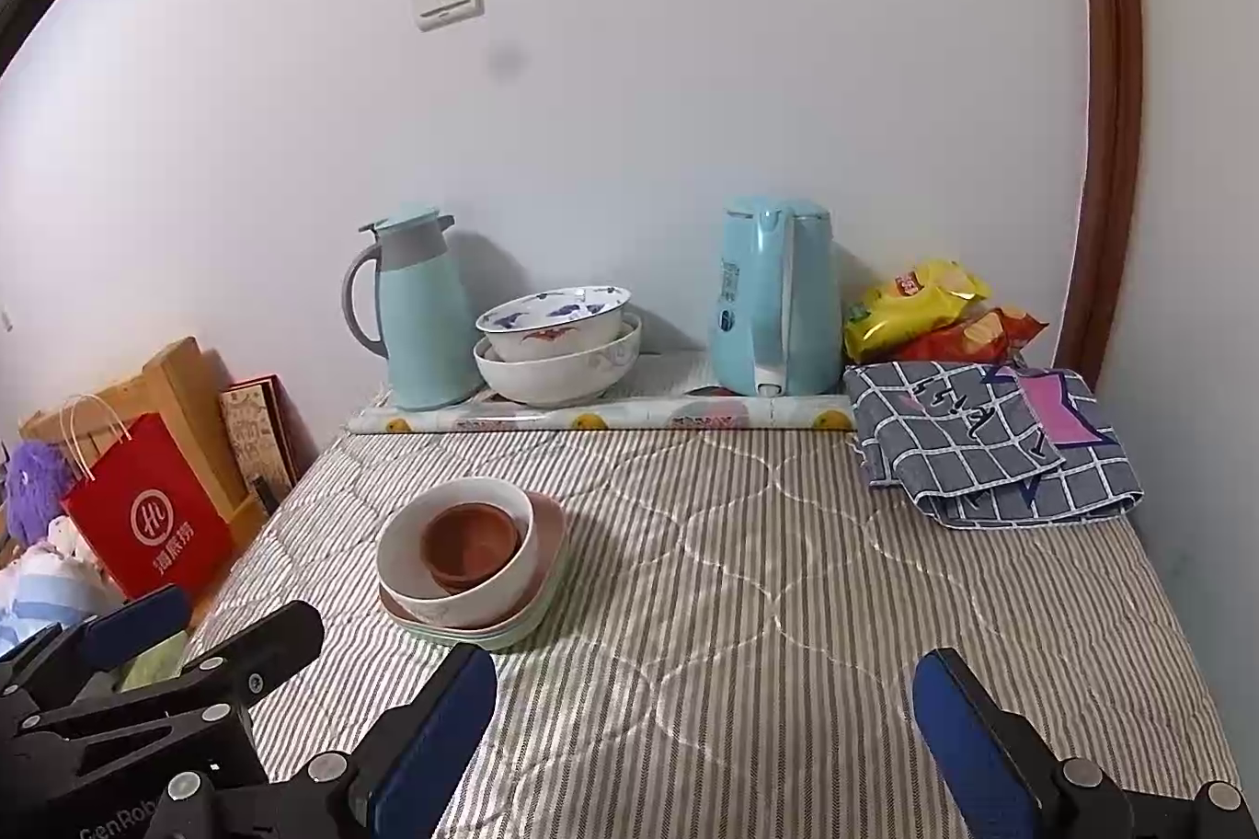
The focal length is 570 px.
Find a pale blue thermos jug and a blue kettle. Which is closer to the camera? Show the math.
Pale blue thermos jug: pixel (426, 320), depth ≈ 58.9 cm
Blue kettle: pixel (778, 312), depth ≈ 48.7 cm
Comparison: 48.7 < 58.9
Answer: blue kettle
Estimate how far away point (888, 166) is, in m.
0.571
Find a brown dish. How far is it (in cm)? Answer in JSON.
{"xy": [472, 540], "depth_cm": 38.1}
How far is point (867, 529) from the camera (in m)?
0.458
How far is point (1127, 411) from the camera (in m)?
0.582
